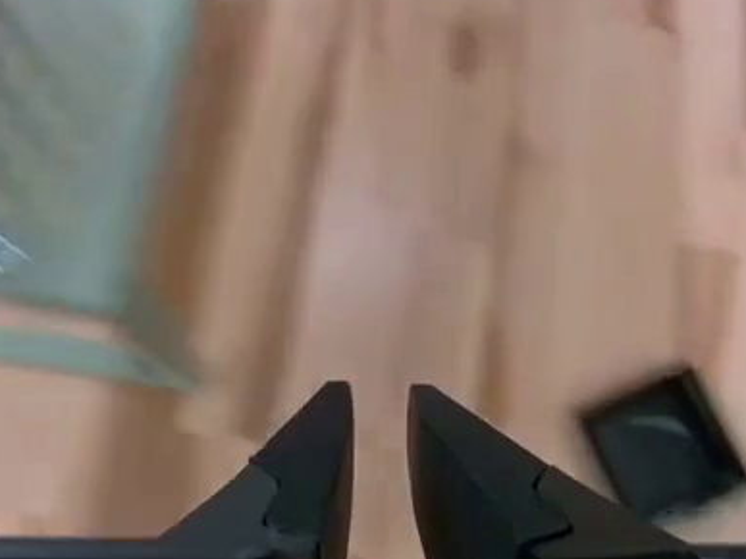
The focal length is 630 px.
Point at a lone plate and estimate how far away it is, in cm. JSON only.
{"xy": [666, 440], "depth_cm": 28.6}
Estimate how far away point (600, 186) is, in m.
0.335
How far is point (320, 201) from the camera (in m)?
0.326
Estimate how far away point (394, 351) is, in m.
0.306
